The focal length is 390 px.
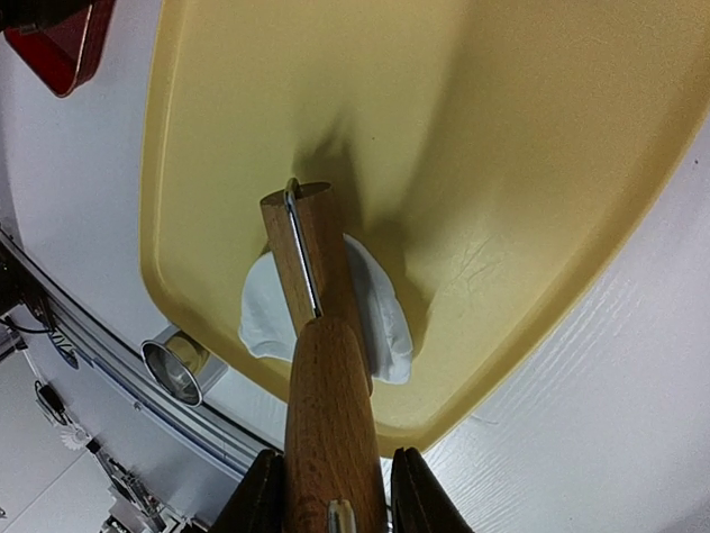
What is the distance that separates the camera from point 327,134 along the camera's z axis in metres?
0.154

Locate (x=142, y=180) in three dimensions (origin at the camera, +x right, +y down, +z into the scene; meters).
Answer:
(-0.127, -0.052, 0.205)

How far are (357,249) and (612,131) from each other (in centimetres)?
10.8

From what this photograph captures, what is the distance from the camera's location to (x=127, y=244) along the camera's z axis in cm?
25.9

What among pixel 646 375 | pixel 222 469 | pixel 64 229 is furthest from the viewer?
pixel 222 469

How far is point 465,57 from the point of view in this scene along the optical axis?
11.9 cm

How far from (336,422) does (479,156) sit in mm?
103

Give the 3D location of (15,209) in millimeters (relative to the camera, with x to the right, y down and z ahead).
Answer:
(-432, -73, 357)

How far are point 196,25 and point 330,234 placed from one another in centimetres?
12.4

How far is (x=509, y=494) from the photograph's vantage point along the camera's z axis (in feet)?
0.707

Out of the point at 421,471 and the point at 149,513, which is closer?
the point at 421,471

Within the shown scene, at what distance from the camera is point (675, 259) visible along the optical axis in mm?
116

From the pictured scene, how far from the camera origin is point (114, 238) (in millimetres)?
265

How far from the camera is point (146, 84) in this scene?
183 millimetres

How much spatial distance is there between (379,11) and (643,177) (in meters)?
0.113

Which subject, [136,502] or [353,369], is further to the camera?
[136,502]

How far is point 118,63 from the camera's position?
0.185 m

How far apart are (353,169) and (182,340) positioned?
178mm

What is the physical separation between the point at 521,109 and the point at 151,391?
0.392 m

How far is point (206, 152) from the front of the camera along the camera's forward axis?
18.5cm

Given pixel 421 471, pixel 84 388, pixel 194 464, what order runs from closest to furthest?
pixel 421 471
pixel 194 464
pixel 84 388

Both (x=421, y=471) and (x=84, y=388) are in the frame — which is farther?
(x=84, y=388)

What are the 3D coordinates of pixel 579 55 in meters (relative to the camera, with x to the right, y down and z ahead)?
(0.075, -0.070, 0.102)
